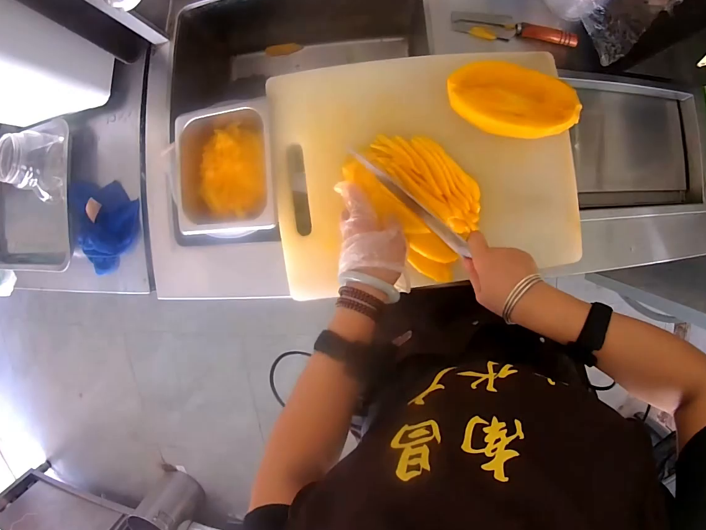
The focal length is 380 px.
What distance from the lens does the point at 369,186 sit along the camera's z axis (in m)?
0.46

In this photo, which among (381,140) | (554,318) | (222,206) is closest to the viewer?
(554,318)

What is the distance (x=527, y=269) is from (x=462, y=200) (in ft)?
0.40

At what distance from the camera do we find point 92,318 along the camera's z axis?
1338 mm

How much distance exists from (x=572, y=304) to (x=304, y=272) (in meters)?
0.32

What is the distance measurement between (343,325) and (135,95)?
50.0 centimetres

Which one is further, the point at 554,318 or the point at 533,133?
the point at 533,133

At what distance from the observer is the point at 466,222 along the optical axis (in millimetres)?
458

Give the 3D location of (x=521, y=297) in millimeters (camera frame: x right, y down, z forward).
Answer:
(168, 35, 356)

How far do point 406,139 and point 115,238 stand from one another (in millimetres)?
479

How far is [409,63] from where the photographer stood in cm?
43.6

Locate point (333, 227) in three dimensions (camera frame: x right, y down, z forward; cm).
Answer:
(-2.4, -4.7, 48.1)

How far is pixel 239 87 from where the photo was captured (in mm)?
725

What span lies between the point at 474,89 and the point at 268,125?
263 mm

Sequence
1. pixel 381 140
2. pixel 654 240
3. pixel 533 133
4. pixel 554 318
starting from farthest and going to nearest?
1. pixel 654 240
2. pixel 381 140
3. pixel 533 133
4. pixel 554 318

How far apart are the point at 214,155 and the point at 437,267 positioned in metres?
0.36

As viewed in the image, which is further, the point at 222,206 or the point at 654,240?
the point at 654,240

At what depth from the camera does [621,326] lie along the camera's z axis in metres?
0.29

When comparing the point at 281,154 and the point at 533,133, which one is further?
the point at 281,154

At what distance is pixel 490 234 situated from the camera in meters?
0.46

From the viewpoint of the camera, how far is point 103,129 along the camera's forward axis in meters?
0.51

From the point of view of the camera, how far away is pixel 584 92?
28.55 inches

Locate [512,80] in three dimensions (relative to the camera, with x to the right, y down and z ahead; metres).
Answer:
(0.181, -0.210, 0.373)
